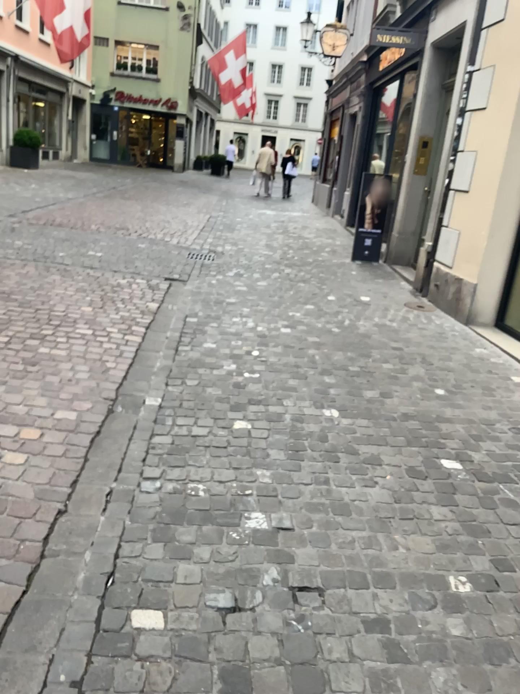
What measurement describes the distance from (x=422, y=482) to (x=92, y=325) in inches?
103

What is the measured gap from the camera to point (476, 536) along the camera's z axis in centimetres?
231

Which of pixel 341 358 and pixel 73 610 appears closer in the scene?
pixel 73 610

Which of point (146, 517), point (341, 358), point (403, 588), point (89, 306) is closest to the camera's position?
point (403, 588)

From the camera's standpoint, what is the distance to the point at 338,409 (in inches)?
134

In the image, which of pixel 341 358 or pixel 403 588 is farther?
pixel 341 358

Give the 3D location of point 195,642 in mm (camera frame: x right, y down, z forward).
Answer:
(-186, 878, 1685)

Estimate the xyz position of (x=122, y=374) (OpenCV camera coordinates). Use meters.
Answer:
(-0.84, 0.21, 3.55)

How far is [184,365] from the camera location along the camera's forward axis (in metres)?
3.79

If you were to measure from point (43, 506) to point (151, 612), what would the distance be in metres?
0.70

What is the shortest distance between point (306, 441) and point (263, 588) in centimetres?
112

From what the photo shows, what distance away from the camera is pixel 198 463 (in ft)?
8.77

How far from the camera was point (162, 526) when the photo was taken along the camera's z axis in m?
2.19

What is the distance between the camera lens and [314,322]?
16.1 ft

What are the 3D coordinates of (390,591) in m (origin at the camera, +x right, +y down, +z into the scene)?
(0.44, 0.85, 1.97)

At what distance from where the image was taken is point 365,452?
2918mm

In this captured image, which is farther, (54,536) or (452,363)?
(452,363)

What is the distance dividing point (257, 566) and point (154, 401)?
1439mm

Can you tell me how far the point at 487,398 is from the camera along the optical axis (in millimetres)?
3799

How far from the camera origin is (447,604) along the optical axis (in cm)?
193

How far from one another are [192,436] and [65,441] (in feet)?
1.99

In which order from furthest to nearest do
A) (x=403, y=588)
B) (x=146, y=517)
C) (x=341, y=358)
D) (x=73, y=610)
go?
1. (x=341, y=358)
2. (x=146, y=517)
3. (x=403, y=588)
4. (x=73, y=610)

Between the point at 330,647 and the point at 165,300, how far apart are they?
11.8 feet
